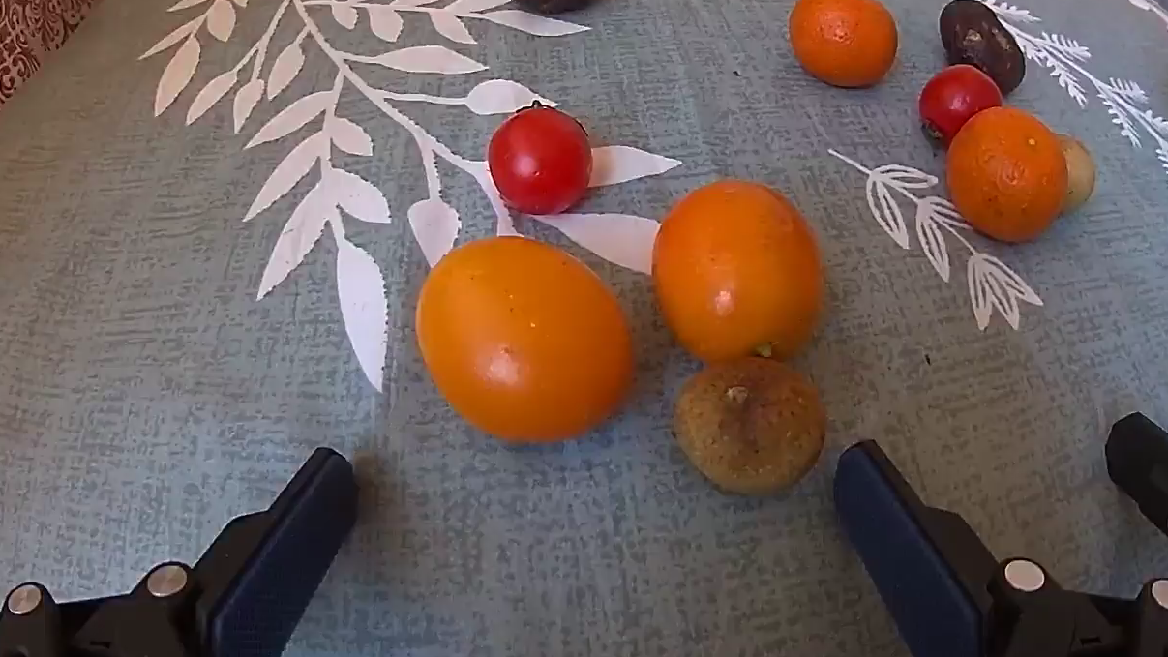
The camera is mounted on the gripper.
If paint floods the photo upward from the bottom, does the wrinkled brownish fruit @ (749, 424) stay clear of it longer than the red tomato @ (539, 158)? No
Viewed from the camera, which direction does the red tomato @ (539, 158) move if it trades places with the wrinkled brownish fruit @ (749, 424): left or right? Right
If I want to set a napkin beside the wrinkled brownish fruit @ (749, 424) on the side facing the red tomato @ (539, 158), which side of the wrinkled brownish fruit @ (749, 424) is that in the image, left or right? Left
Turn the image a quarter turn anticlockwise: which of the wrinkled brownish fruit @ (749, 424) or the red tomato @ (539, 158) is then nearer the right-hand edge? The wrinkled brownish fruit
